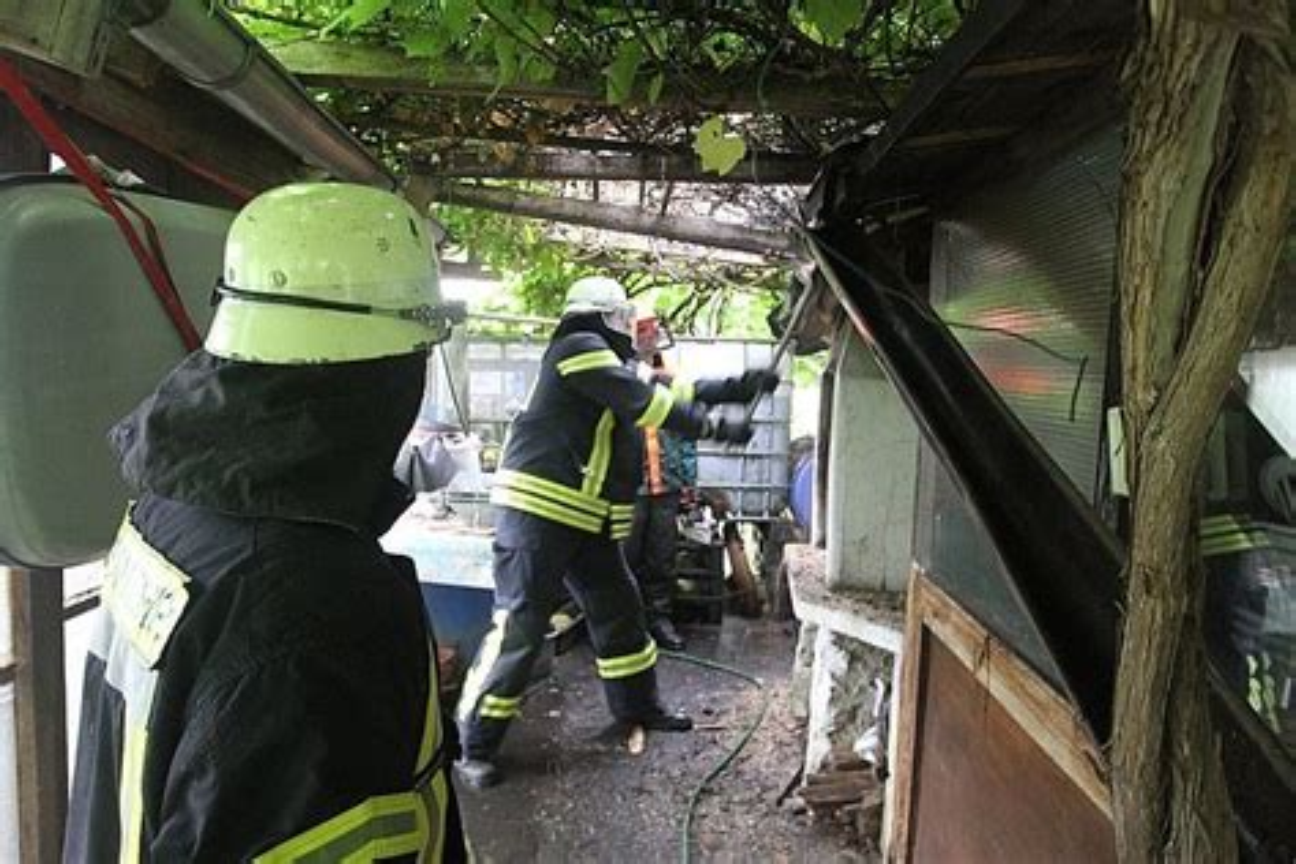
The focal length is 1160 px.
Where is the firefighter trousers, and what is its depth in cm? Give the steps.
Pixel: (529, 624)
Endpoints: (488, 758), (600, 534)
Size in the image = √((600 − 488)² + (758 − 534)²) = 250 px
Actual size ≈ 78.0 cm
Depth = focal length × actual size ÷ size in the image = 1160 × 78.0 ÷ 250 = 361.9 cm
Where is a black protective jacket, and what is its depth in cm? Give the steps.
Pixel: (594, 427)
Endpoints: (520, 509), (649, 373)
Size in the image = √((649 − 520)² + (509 − 373)²) = 187 px
Actual size ≈ 59.2 cm
Depth = focal length × actual size ÷ size in the image = 1160 × 59.2 ÷ 187 = 367.2 cm
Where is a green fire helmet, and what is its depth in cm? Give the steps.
Pixel: (326, 280)
Endpoints: (217, 288), (436, 269)
Size in the image = √((436 − 217)² + (288 − 269)²) = 220 px
Actual size ≈ 30.2 cm
Depth = focal length × actual size ÷ size in the image = 1160 × 30.2 ÷ 220 = 159.2 cm
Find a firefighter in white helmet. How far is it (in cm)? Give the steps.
Pixel: (583, 518)
Endpoints: (496, 780), (622, 288)
Size in the image = √((622 − 496)² + (780 − 288)²) = 508 px
Actual size ≈ 159.9 cm
Depth = focal length × actual size ÷ size in the image = 1160 × 159.9 ÷ 508 = 365.1 cm
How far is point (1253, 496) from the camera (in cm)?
144.6
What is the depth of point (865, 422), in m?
3.40
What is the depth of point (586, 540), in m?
3.72
